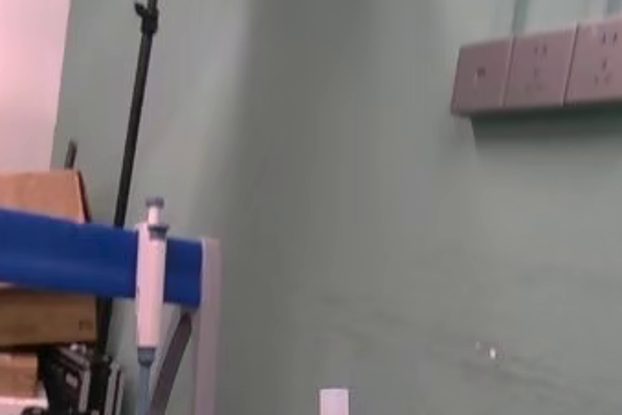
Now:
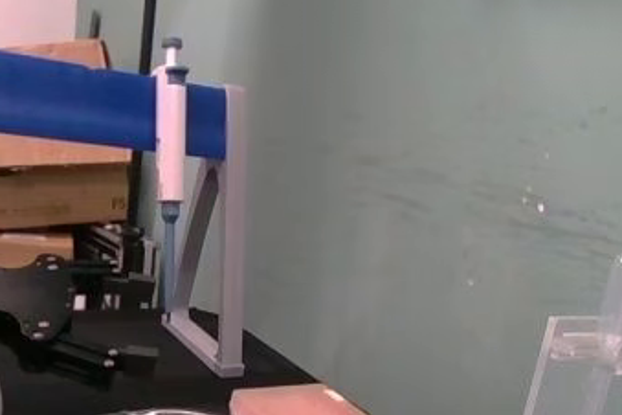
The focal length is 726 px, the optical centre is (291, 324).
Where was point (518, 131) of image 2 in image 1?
[470, 282]
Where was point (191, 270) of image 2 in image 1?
[161, 407]
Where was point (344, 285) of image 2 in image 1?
out of view
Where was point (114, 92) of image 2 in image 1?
[98, 246]
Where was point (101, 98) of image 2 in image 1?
[86, 251]
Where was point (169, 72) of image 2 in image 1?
[151, 229]
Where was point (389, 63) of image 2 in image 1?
[352, 212]
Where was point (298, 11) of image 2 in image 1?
[267, 159]
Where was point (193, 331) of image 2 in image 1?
out of view
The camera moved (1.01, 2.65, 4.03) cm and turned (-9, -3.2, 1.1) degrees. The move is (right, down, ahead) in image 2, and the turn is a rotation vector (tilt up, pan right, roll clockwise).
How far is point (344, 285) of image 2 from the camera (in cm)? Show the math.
Same point in image 1: out of view, so can't triangulate
Depth by eye ≈ 116.8 cm
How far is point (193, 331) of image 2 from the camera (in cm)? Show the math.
Same point in image 1: out of view, so can't triangulate
Depth by eye ≈ 78.6 cm
